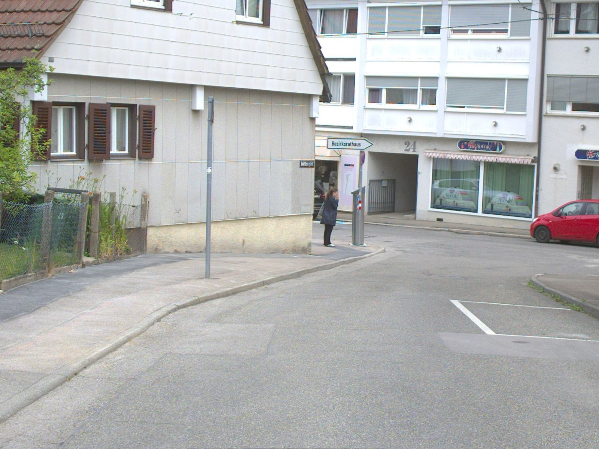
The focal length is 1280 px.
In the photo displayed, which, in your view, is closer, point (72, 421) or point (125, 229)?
point (72, 421)

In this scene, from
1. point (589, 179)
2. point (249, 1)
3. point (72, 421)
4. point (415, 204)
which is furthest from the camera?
point (415, 204)

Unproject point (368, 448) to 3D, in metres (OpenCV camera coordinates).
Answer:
(0.43, 1.38, 8.00)

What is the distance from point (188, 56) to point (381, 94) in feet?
89.9

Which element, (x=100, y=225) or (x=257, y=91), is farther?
(x=257, y=91)

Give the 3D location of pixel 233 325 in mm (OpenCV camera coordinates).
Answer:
(-809, 1219, 15626)

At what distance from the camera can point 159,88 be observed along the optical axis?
993 inches

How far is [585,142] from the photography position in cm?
4647

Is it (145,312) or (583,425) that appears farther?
(145,312)

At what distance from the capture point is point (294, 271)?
2447 centimetres

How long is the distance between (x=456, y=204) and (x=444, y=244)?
917 centimetres

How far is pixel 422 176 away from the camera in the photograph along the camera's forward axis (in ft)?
181

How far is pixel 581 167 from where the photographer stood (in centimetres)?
4663

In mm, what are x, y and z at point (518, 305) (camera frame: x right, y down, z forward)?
(3492, 1290, 20516)

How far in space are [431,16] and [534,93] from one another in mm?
5554

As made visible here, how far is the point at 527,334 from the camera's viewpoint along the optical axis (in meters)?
15.7

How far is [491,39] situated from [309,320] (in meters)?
33.9

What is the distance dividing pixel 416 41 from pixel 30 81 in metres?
29.9

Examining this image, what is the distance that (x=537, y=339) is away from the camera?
15.3 metres

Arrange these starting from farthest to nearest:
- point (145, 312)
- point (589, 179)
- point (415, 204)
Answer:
1. point (415, 204)
2. point (589, 179)
3. point (145, 312)

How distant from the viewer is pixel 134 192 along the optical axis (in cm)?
2475

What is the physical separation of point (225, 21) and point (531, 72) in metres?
23.3

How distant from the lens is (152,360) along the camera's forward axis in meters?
12.1
